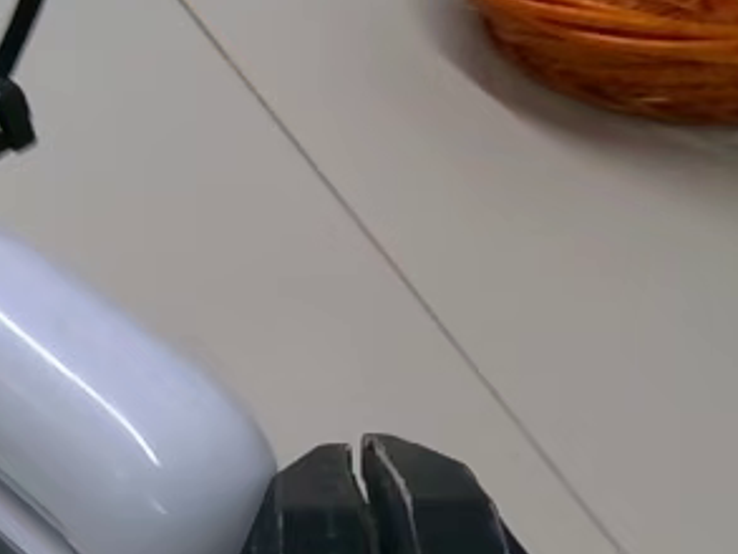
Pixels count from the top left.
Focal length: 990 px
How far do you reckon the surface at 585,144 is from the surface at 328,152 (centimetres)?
About 12.1 centimetres, straight-line.
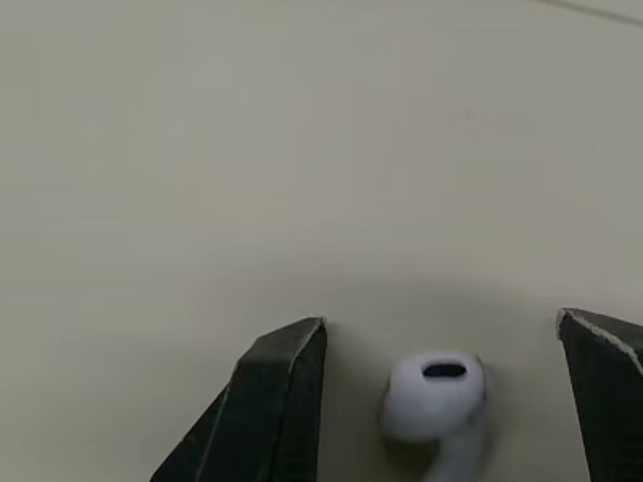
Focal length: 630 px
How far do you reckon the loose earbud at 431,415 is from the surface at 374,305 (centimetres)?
About 2.0 centimetres, straight-line.
